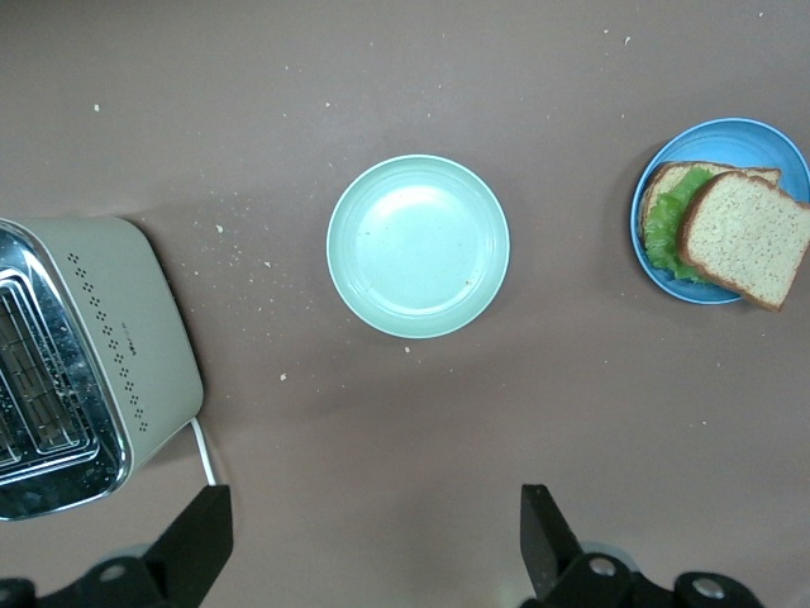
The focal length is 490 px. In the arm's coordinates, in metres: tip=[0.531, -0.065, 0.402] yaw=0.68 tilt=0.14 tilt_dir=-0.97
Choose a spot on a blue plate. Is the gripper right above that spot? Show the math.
Blue plate: at (418, 240)
Where the gripper would land: (403, 286)
Gap right in the image ≈ 0.017 m
Gap up in the image ≈ 0.052 m
Image right, in the arm's axes = (cos(yaw), sin(yaw)) = (cos(0.68), sin(0.68)) = (0.778, 0.629)
Image up, in the arm's axes = (-sin(yaw), cos(yaw)) = (-0.629, 0.778)
Move = gap right × image right + gap up × image up = 0.017 × (0.778, 0.629) + 0.052 × (-0.629, 0.778) = (-0.019, 0.051) m
Goal = tip + move = (0.531, -0.065) + (-0.019, 0.051) = (0.512, -0.014) m
Length of the move = √((-0.019)² + 0.051²) = 0.054 m
Lined up (within 0.02 m)? 0.054 ≥ 0.02, so no
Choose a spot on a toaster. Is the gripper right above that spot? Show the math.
Toaster: at (99, 374)
Where the gripper would land: (403, 286)
Gap right in the image ≈ -0.245 m
Gap up in the image ≈ -0.039 m
Image right, in the arm's axes = (cos(yaw), sin(yaw)) = (cos(0.68), sin(0.68)) = (0.778, 0.629)
Image up, in the arm's axes = (-sin(yaw), cos(yaw)) = (-0.629, 0.778)
Move = gap right × image right + gap up × image up = -0.245 × (0.778, 0.629) + (-0.039) × (-0.629, 0.778) = (-0.166, -0.184) m
Goal = tip + move = (0.531, -0.065) + (-0.166, -0.184) = (0.365, -0.249) m
Length of the move = √((-0.166)² + (-0.184)²) = 0.248 m
Lined up (within 0.02 m)? 0.248 ≥ 0.02, so no
